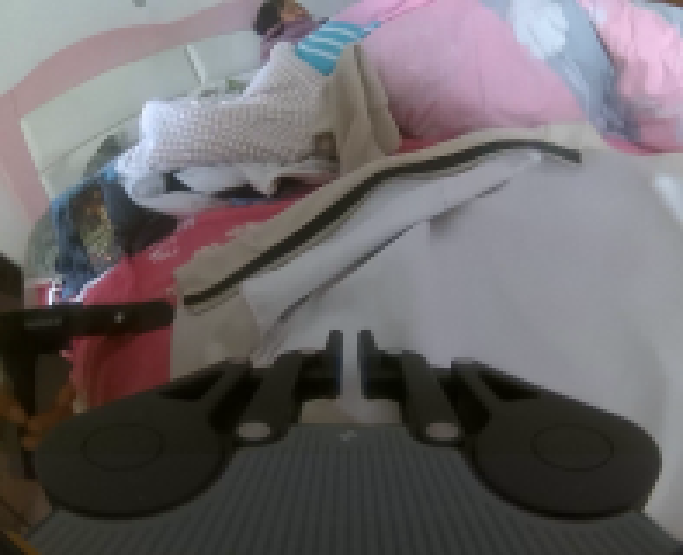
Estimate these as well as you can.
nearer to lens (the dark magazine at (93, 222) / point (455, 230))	point (455, 230)
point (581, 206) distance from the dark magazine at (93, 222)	65.2 cm
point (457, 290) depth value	19.0 cm
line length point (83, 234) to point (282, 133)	37.2 cm
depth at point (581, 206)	22.3 cm
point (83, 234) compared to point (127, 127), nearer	point (83, 234)
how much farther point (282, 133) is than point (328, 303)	20.8 cm
